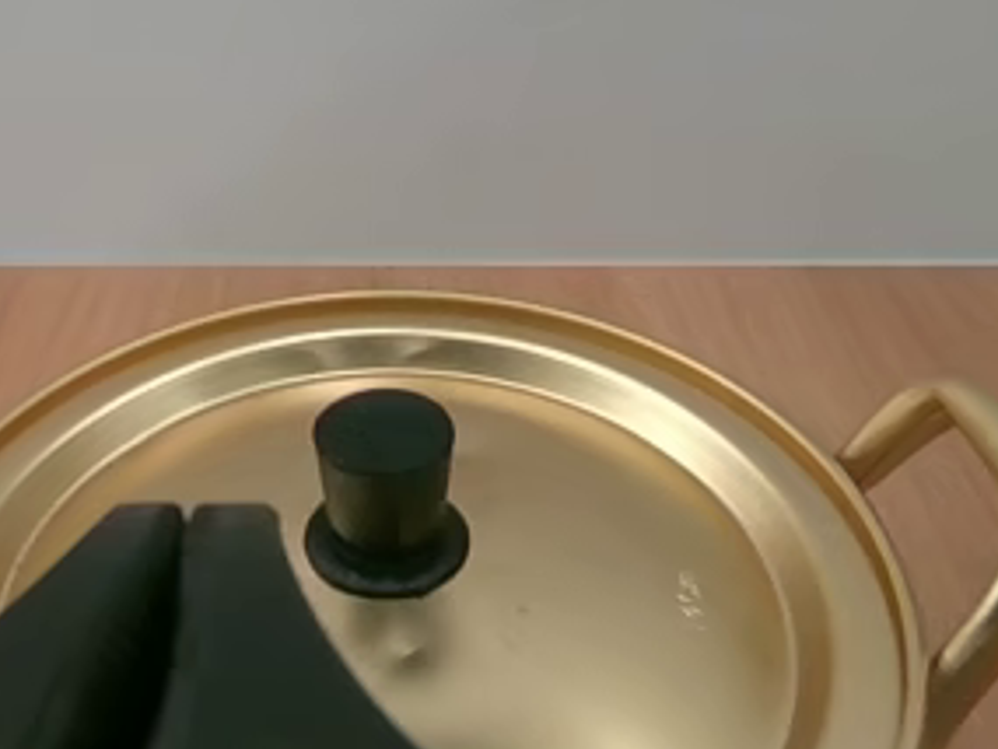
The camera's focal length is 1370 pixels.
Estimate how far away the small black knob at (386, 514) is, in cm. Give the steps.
Physical size ≈ 3.3 cm
Opposite edges: (386, 390), (386, 596)
Size in the image = 596 - 390 = 206 px
Distance = focal length × physical size / size in the image = 1370 × 3.3 / 206 = 21.9 cm
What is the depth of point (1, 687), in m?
0.084
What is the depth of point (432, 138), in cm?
42.7
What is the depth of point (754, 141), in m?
0.425
